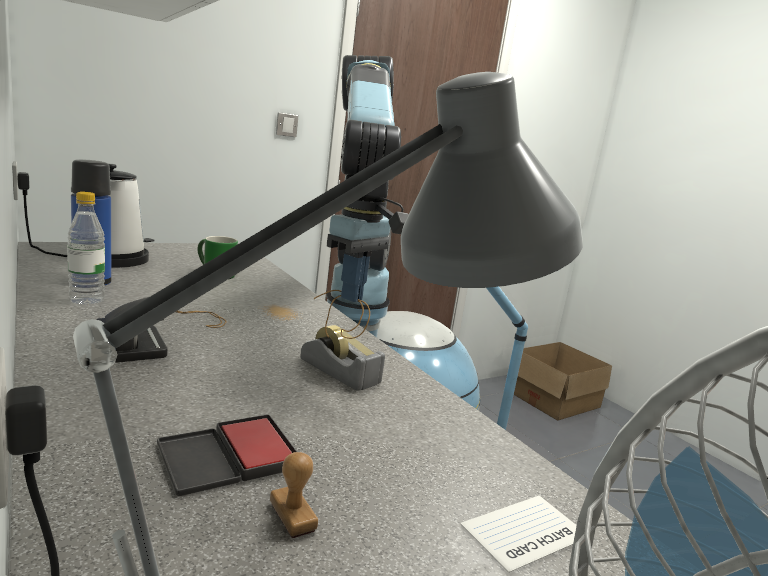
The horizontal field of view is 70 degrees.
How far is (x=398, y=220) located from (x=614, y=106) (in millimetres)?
2835

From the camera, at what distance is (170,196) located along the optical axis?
201.9 centimetres

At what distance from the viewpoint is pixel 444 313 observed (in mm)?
2931

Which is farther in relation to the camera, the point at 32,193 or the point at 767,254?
the point at 767,254

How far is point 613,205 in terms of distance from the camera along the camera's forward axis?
314.2 centimetres

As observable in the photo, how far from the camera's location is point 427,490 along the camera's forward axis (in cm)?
65.7

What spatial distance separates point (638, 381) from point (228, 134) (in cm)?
248.7

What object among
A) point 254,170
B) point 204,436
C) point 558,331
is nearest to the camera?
point 204,436

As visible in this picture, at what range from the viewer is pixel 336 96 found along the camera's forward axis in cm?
223.2

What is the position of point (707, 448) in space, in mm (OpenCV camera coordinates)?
(1622, 805, 2749)

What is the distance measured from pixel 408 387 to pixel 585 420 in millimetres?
2308

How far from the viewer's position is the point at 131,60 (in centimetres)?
182.6

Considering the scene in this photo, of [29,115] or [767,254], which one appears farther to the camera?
[767,254]

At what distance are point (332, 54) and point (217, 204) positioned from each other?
2.464ft

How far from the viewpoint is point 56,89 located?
174.2 cm

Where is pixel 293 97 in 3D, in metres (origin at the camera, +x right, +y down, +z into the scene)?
(-0.355, -0.747, 2.150)

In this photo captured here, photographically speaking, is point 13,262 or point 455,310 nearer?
point 13,262

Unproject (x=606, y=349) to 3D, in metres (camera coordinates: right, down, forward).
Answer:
(1.304, 0.361, 3.213)

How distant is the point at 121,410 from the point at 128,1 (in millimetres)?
864

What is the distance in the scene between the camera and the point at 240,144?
209.7 centimetres

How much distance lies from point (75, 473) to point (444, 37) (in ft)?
7.645

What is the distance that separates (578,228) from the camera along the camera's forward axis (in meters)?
0.382

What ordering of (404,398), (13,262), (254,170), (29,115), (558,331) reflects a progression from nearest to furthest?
1. (404,398)
2. (13,262)
3. (29,115)
4. (254,170)
5. (558,331)
